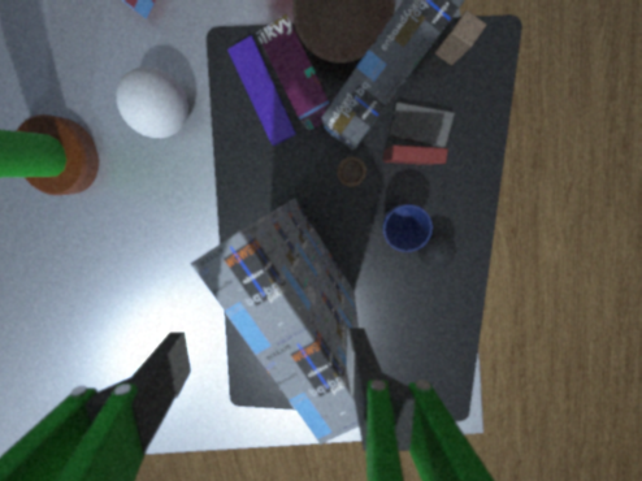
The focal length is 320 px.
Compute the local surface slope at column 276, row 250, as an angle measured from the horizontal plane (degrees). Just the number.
90
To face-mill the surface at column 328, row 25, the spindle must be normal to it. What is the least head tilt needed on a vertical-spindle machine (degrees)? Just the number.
2
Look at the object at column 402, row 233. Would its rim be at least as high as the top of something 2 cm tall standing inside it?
yes
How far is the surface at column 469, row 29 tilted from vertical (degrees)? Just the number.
90
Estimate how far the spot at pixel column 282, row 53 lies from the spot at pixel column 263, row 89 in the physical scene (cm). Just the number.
9
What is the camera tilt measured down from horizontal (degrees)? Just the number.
78
